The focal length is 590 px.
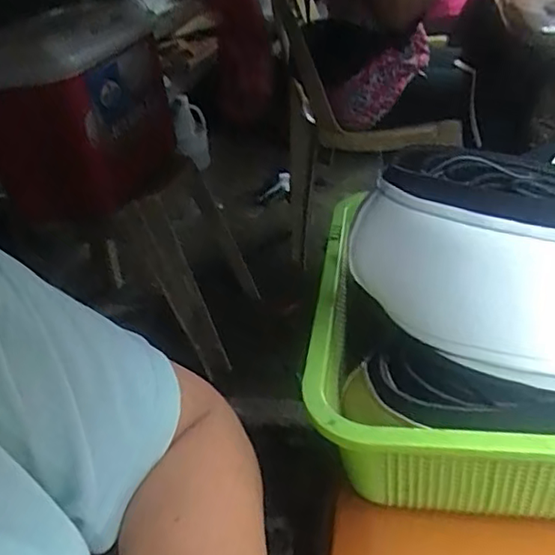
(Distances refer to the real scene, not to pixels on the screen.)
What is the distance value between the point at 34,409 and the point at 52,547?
5.8 centimetres

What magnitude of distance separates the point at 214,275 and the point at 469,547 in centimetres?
106.9

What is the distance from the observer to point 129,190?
1059mm

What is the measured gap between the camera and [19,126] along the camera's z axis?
937 mm

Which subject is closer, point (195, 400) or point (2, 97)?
point (195, 400)

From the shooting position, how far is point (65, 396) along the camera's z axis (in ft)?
0.899

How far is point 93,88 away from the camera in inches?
38.80

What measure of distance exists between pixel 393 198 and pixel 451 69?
1171 mm

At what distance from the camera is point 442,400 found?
13.31 inches

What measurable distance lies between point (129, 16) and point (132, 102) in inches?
7.64

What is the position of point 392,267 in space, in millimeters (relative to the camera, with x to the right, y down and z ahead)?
(63, -5, 324)

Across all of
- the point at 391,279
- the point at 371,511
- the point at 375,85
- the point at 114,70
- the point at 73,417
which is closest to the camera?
the point at 73,417

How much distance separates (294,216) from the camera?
1.510 meters

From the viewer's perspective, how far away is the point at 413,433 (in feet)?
1.064

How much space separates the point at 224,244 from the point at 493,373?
3.560ft

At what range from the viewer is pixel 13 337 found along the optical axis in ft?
0.834

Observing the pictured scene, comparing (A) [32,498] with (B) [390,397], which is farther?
(B) [390,397]

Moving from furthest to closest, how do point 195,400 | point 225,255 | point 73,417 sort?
1. point 225,255
2. point 195,400
3. point 73,417

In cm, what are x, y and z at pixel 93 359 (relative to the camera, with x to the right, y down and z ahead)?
(-9.1, 4.1, 29.3)

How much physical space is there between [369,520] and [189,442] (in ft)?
0.487

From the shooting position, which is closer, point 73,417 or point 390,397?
point 73,417

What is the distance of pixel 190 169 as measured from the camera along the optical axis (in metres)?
1.263

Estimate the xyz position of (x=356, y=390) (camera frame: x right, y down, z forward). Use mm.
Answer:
(51, 73, 384)
